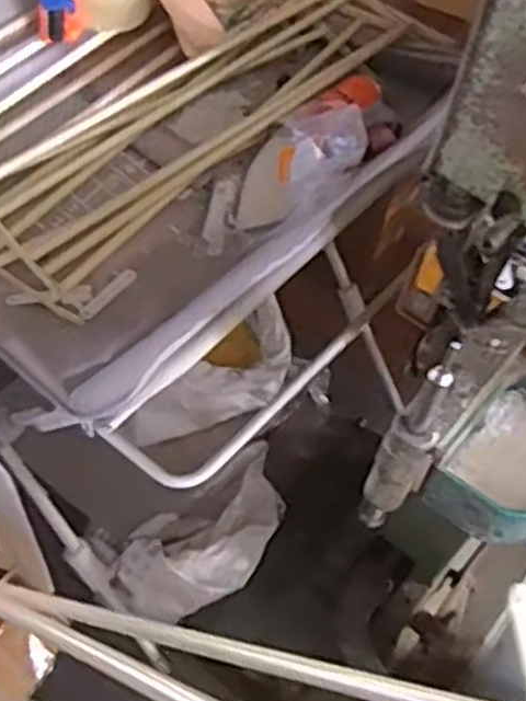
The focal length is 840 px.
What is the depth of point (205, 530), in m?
1.361
